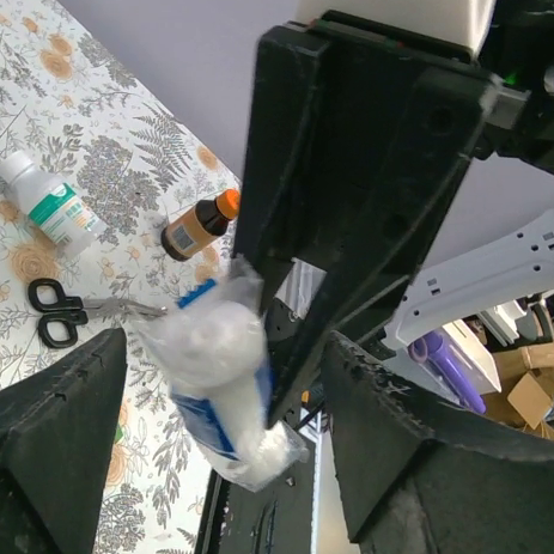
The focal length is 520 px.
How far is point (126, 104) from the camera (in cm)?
65.8
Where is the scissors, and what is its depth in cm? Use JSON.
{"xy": [65, 312], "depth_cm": 44.0}
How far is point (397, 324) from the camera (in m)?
0.533
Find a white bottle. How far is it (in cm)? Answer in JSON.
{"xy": [47, 199], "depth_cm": 43.7}
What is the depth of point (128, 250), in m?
0.538
